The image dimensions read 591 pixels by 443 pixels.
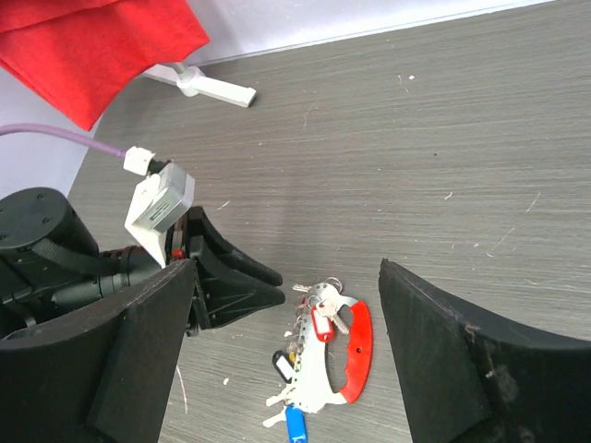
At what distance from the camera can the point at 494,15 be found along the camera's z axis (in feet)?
1.752

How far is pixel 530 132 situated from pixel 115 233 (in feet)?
2.240

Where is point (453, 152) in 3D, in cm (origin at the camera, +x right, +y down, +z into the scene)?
(21.6, -9.7, 47.8)

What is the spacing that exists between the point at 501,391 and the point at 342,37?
2.251 feet

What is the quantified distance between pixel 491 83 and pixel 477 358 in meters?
0.533

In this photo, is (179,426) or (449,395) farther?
(179,426)

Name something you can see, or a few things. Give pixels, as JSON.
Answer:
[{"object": "keyring", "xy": [357, 355]}]

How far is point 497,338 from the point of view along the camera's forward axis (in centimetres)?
7.0

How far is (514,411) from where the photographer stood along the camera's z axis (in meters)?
0.063

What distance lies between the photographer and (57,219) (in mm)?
250

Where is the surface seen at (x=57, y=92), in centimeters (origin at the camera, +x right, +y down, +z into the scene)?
(-38.3, -21.9, 59.0)

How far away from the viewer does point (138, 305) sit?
0.318 ft

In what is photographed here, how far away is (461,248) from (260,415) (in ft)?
1.043

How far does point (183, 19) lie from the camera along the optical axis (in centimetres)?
58.6

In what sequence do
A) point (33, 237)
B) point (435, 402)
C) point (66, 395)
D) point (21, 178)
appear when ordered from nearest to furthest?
1. point (66, 395)
2. point (435, 402)
3. point (33, 237)
4. point (21, 178)

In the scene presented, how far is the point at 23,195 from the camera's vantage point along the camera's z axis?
0.861 ft

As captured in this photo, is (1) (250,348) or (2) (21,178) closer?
(1) (250,348)

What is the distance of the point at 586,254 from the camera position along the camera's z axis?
378 mm
